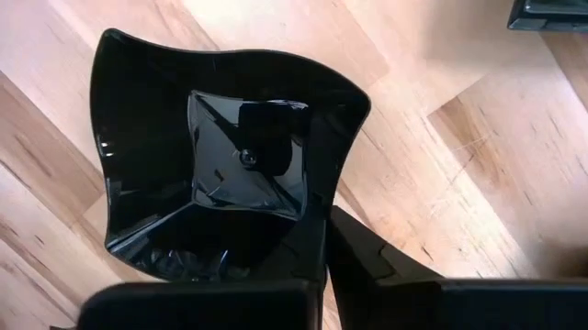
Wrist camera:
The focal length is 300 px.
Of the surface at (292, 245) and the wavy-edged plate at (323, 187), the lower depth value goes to the surface at (292, 245).
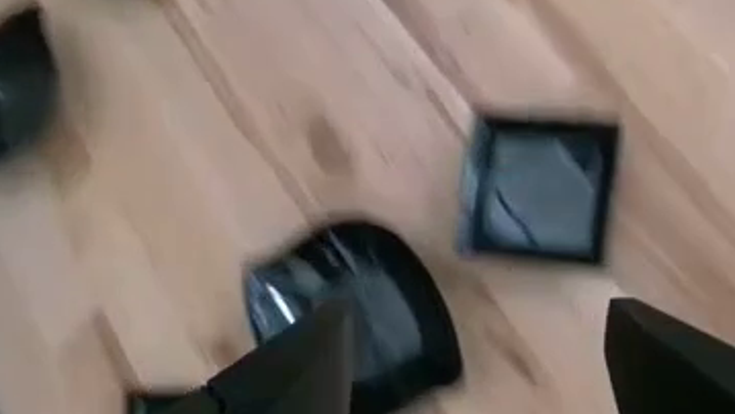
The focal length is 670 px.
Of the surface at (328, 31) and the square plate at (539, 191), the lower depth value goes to the square plate at (539, 191).
